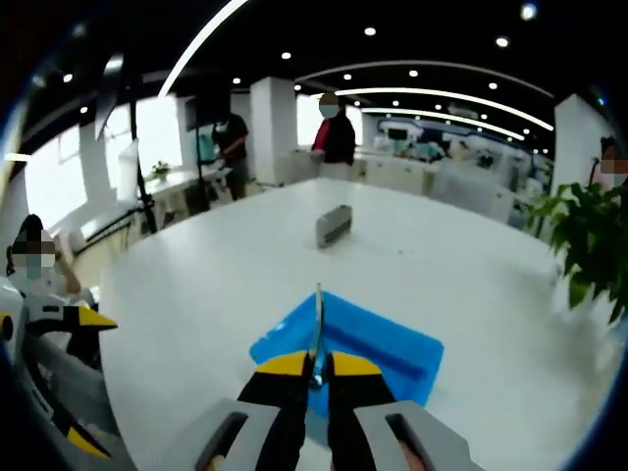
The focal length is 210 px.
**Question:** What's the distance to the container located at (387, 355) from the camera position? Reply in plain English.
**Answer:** Approximately 22.0 cm.

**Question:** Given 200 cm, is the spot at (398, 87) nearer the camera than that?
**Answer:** nope

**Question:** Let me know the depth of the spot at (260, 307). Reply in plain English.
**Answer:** Estimated at 30.6 cm.

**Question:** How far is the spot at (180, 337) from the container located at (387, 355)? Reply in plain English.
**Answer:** The distance is about 28.9 cm.

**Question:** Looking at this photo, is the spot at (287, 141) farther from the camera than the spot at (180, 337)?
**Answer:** yep

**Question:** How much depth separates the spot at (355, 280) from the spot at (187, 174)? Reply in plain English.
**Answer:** Just about 178.2 cm.

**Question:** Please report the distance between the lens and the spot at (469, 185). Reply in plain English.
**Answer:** Depth: 113.5 cm.

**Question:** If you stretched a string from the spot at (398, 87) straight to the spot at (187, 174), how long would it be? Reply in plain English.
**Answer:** About 429.9 cm apart.

